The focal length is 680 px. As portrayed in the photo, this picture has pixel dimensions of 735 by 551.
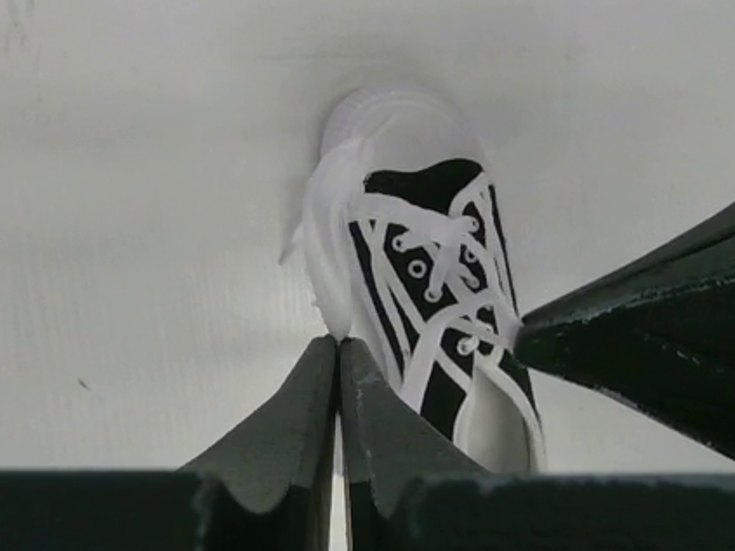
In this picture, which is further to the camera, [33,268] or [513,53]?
[513,53]

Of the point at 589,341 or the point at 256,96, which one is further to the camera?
the point at 256,96

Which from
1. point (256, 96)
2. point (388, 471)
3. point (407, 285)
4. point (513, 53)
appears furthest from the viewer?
point (513, 53)

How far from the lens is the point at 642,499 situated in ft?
0.108

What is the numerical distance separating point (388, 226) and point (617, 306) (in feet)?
0.579

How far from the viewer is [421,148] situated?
1.255ft

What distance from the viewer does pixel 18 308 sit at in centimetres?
35.8

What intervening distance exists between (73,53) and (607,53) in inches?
12.20

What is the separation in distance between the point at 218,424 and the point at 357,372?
27.8cm

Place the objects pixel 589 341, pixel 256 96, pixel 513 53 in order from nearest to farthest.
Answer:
1. pixel 589 341
2. pixel 256 96
3. pixel 513 53

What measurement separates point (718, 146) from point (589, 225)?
10.1 centimetres

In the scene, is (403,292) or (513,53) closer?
(403,292)

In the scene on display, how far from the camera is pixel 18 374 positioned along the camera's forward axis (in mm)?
360

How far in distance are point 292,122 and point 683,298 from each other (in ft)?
0.841

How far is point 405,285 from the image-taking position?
0.349 m

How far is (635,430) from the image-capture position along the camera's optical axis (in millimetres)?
429

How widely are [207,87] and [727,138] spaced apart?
32.2 centimetres

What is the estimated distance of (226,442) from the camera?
0.088 metres

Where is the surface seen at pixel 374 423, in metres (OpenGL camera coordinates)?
(0.001, -0.021, -0.096)

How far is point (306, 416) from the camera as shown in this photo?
99 mm

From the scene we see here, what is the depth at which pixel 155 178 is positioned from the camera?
37.0 centimetres

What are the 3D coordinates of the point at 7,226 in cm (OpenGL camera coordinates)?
(-19.2, 2.6, -35.6)

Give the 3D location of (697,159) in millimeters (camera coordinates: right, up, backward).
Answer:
(207, 73, -431)
